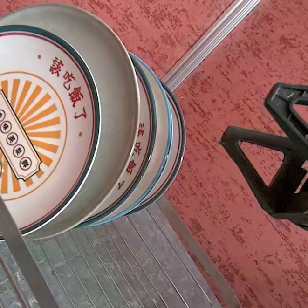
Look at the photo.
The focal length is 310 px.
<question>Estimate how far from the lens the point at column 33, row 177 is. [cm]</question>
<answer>approx. 25.6 cm</answer>
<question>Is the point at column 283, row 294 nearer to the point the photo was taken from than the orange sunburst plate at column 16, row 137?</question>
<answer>no</answer>
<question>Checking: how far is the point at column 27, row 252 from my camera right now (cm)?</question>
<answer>approx. 16.8 cm</answer>
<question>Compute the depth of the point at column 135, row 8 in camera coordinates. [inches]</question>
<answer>approx. 26.8 in</answer>
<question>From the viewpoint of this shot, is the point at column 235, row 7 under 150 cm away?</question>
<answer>yes</answer>
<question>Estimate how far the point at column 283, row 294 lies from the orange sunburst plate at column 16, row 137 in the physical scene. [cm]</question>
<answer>approx. 68.5 cm</answer>
